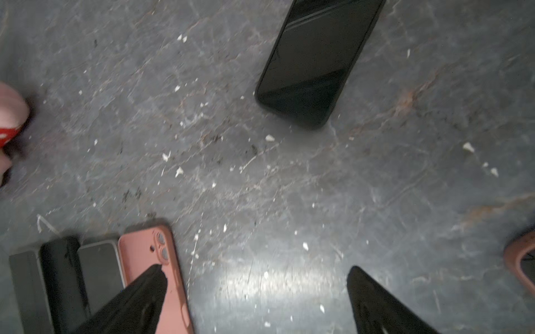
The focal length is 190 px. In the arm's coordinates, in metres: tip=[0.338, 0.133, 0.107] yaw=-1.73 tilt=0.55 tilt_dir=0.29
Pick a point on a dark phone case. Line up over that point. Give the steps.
Dark phone case: pixel (36, 292)
Spot straight below the gripper: (283, 224)
Offset right in the image ≈ -0.365 m
Offset up in the image ≈ -0.121 m
Image right, in the arm's axes = (cos(yaw), sin(yaw)) = (cos(-1.73), sin(-1.73)) = (-0.159, -0.987)
Image up, in the arm's axes = (-sin(yaw), cos(yaw)) = (0.987, -0.159)
Move = offset right · image right + offset up · image up = -0.365 · (-0.159, -0.987) + (-0.121) · (0.987, -0.159) = (-0.061, 0.379) m
Target = tip + move = (0.338, 0.133) + (-0.061, 0.379) = (0.277, 0.512) m
Distance to move = √((-0.061)² + 0.379²) = 0.384 m
Lined up before the move (within 0.02 m)? 0.384 ≥ 0.02, so no
